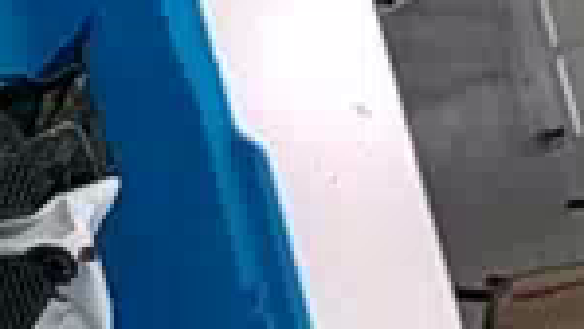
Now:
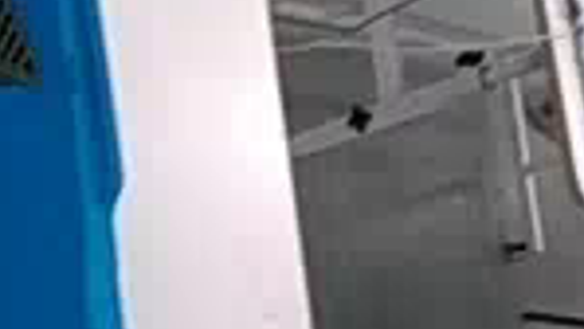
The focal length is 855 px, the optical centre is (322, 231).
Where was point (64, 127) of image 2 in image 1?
out of view
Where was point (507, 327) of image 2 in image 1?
[553, 217]
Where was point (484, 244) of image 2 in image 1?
[518, 136]
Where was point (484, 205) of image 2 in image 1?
[513, 96]
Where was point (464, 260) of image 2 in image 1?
[502, 152]
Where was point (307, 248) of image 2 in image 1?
hidden
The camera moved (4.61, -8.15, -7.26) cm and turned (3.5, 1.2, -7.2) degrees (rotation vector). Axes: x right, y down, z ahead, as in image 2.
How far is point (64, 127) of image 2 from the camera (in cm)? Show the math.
Same point in image 1: out of view, so can't triangulate
Depth ≈ 33.7 cm
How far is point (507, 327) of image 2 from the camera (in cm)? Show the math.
Same point in image 1: (553, 217)
Lens distortion: small
Without the rotation = (553, 217) rotated by (-3.5, -1.2, 7.2) degrees = (531, 297)
Shift in y = 297 - 327 = -30 px
Pixels from centre = 297 - 231 = 66 px
Depth = (focal length * move down - pixels from centre * move ahead) / shift = (855 * (-8.15) - 66 * (-7.26)) / (-30) = (-6968.25 - (-479.16)) / (-30) = -6489.09 / (-30) = 216.3 cm
